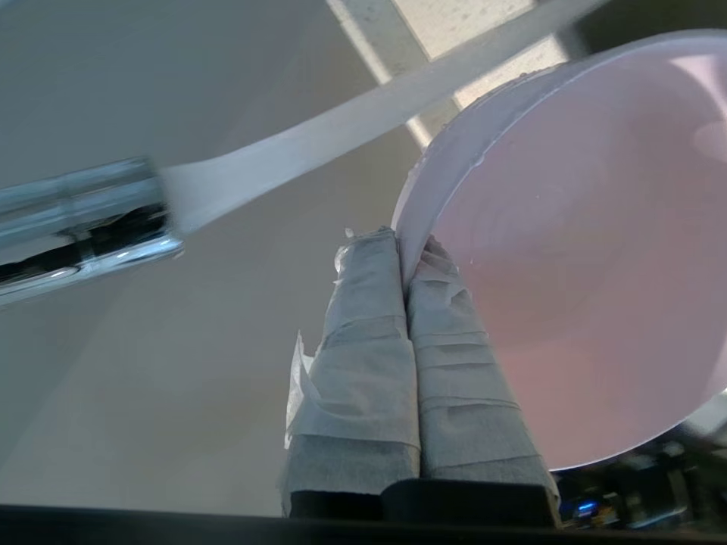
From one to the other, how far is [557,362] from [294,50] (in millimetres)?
397

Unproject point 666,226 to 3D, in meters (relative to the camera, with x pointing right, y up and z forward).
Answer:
(0.115, 0.017, 0.189)

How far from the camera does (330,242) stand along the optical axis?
49.1 cm

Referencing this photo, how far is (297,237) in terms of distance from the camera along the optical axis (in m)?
0.485

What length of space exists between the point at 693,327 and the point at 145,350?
436mm

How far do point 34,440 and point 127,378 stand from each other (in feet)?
0.325

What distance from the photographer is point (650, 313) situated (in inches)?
7.70

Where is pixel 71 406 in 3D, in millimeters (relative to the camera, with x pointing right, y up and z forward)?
(-275, -126, 448)

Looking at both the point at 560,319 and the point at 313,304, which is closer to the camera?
the point at 560,319

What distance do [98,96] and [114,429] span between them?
31.8cm

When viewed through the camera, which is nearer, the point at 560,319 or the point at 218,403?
the point at 560,319

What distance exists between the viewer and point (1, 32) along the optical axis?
0.441 metres

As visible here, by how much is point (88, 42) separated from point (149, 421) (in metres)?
0.367

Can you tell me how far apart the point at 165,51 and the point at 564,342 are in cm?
44.4

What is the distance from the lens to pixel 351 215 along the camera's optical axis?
49.3 centimetres

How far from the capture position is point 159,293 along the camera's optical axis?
462mm

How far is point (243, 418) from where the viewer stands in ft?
1.598

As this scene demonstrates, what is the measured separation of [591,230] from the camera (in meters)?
0.195

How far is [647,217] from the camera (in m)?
0.189

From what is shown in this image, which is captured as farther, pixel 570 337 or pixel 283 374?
pixel 283 374

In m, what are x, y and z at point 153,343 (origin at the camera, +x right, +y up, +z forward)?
(-0.203, -0.068, 0.463)
